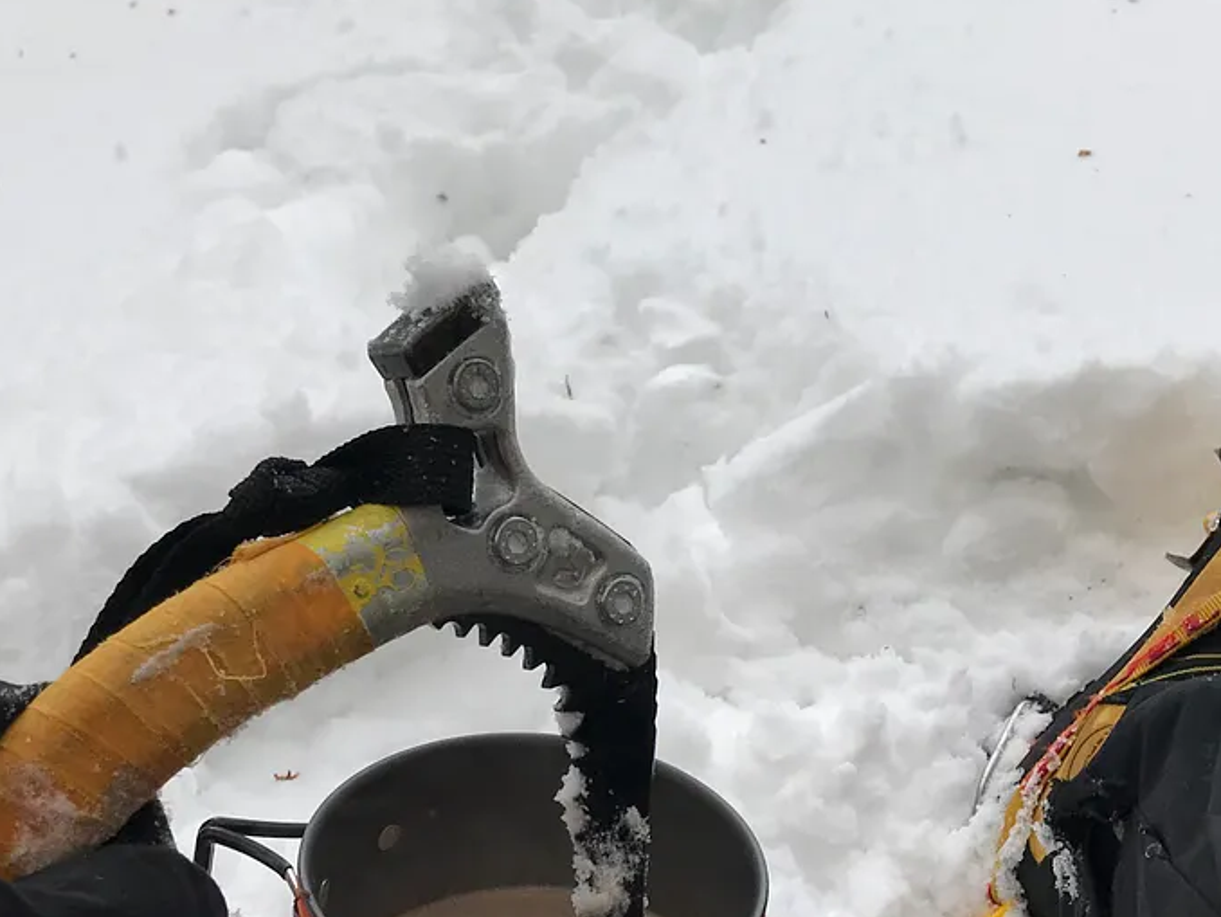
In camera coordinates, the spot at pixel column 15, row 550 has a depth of 86.0 centimeters.
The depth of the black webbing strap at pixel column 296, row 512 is 47.3 centimeters.
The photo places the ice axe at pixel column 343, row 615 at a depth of 46.4 centimeters.
